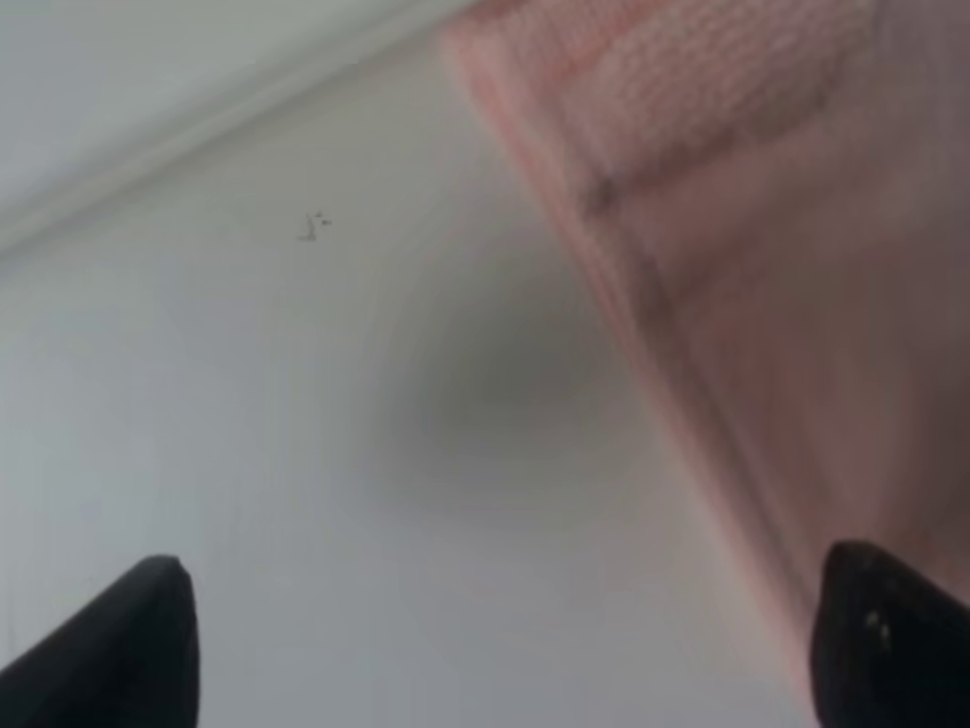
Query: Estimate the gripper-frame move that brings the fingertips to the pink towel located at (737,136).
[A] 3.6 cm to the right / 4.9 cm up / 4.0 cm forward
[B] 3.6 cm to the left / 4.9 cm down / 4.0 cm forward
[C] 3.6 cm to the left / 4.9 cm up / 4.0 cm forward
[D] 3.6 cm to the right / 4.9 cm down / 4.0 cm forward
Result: A
